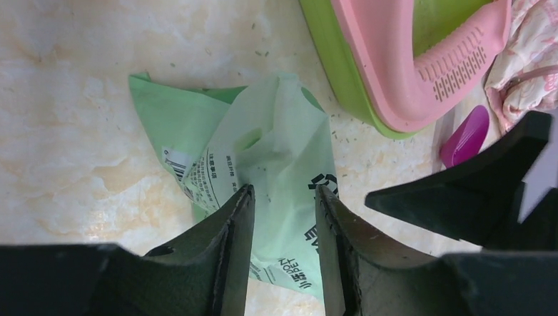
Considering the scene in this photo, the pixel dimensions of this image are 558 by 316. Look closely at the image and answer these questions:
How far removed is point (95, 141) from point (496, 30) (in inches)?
19.09

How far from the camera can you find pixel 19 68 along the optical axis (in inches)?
9.25

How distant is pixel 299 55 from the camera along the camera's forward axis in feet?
1.187

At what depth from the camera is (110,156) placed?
277 mm

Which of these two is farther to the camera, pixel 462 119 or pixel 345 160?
pixel 462 119

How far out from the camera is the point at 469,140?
521 millimetres

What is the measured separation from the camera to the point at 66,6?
0.797ft

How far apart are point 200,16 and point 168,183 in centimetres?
16.7

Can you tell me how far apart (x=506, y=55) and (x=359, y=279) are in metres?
0.675

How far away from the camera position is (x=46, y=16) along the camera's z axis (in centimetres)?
23.8

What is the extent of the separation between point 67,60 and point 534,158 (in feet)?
1.052

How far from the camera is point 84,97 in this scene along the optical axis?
259 millimetres

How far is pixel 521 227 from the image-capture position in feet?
0.477

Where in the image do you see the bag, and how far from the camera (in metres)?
[262, 146], 0.166 metres

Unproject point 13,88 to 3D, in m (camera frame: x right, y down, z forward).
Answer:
(-0.202, -0.053, 0.235)

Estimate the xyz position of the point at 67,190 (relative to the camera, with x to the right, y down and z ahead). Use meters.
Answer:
(-0.180, 0.027, 0.264)

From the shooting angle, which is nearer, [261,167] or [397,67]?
[261,167]

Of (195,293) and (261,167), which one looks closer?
(195,293)
